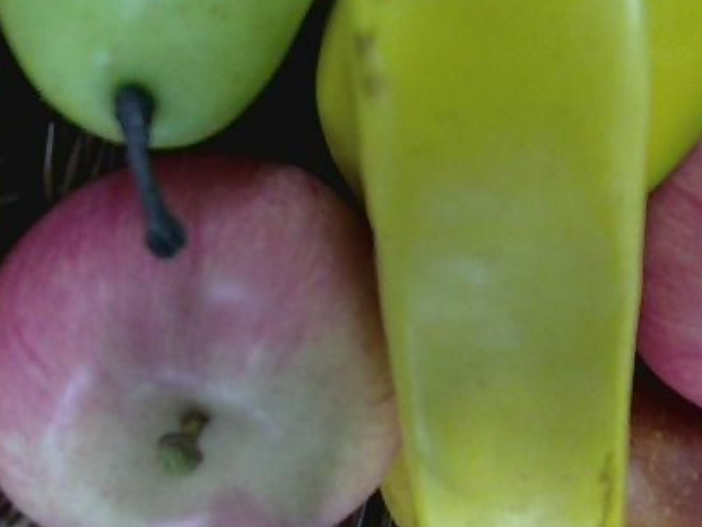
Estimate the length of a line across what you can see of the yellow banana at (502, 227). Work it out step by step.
True size ≈ 3.3 cm
Edge pixels: (373, 227), (640, 227)
Size in pixels = 640 − 373 = 267 px
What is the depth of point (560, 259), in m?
0.10
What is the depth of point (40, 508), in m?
0.14
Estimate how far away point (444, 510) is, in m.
0.13
